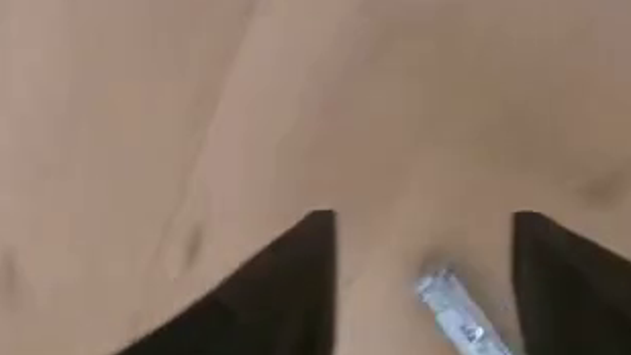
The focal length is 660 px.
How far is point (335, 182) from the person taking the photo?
15.9 centimetres

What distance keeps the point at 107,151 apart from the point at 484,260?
97mm

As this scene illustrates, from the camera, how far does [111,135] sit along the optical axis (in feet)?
0.558

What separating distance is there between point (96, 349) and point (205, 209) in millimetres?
49

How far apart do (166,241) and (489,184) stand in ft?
0.266

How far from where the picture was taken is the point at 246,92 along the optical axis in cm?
16.0

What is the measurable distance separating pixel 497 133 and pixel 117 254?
0.100 meters

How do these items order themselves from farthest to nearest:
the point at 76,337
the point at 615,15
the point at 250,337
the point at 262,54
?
the point at 76,337, the point at 262,54, the point at 615,15, the point at 250,337

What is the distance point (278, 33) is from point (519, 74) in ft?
0.186

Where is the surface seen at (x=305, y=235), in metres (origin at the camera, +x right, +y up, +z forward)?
(-0.001, -0.008, 0.096)

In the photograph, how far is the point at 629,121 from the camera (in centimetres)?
14.1

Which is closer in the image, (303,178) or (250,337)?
(250,337)

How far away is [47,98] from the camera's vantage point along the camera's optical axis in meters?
0.172

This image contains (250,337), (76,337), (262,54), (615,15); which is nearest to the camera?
(250,337)

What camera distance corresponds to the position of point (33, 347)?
0.185 meters

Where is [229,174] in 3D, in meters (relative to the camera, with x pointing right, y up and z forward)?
(-0.020, 0.001, 0.165)

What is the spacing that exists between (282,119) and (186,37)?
0.101 ft

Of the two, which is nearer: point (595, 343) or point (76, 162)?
point (595, 343)

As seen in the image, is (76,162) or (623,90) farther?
(76,162)

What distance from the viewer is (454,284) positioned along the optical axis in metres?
0.156

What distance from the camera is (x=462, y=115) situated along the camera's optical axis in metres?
0.149

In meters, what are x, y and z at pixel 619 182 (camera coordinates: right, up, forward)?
(0.068, -0.001, 0.143)

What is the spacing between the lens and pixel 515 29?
5.63 inches
